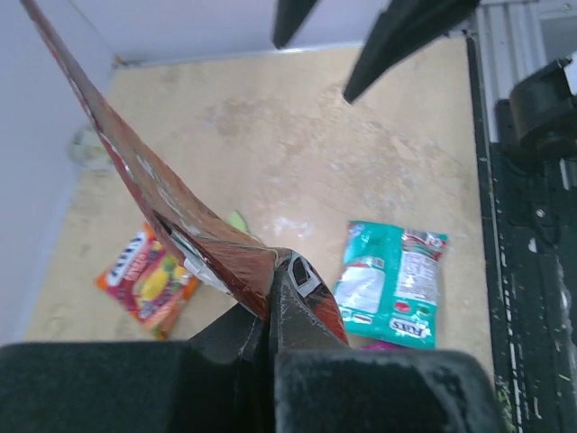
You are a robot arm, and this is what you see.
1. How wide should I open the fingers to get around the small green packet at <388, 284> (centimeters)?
12.1
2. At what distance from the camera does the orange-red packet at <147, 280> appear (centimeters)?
51.7
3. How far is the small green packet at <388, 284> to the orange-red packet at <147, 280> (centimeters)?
34.4
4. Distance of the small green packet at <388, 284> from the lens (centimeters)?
43.9
